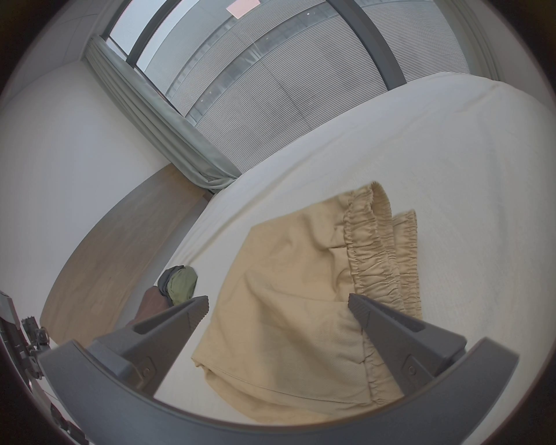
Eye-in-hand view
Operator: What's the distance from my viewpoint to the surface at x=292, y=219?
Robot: Roughly 20.0 centimeters.
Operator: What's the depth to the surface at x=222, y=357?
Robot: Maybe 11.8 centimeters.
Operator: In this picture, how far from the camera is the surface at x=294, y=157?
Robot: I'd say 56.8 centimeters.
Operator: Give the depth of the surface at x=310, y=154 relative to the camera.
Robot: I'd say 47.5 centimeters.
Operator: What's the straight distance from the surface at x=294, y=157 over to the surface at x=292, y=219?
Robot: That's roughly 45.1 centimeters.
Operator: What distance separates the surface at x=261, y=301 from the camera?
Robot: Depth: 14.0 centimeters.
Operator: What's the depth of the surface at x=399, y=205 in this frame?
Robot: Roughly 15.3 centimeters.
